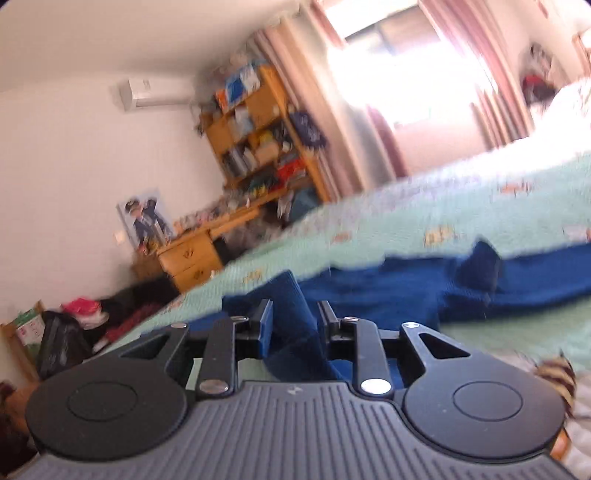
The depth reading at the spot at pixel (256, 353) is 0.09 meters.
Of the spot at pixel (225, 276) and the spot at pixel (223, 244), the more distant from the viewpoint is the spot at pixel (223, 244).
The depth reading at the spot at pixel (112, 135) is 1.87 meters.
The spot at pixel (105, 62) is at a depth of 1.60 meters.
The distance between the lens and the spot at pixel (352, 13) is 2.17 meters.
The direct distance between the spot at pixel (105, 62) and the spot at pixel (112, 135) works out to 0.71 meters.
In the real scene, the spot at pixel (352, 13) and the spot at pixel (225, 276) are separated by 2.92 meters, point to point.
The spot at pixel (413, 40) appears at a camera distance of 2.30 meters.
